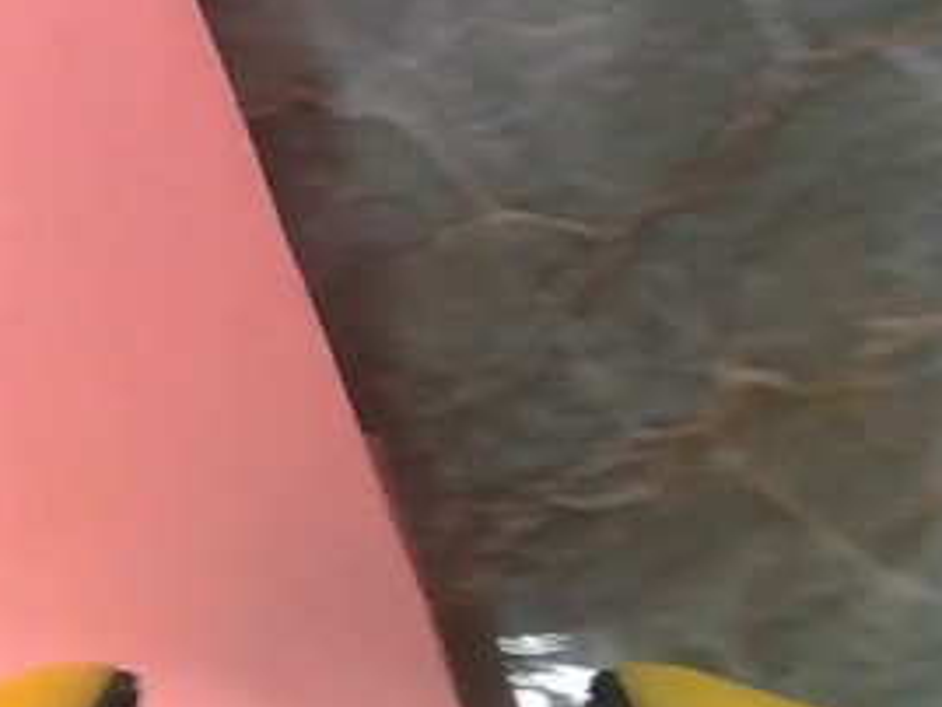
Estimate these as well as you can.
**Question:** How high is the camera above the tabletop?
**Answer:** 9.6cm

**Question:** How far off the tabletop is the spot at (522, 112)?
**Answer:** 0.0cm

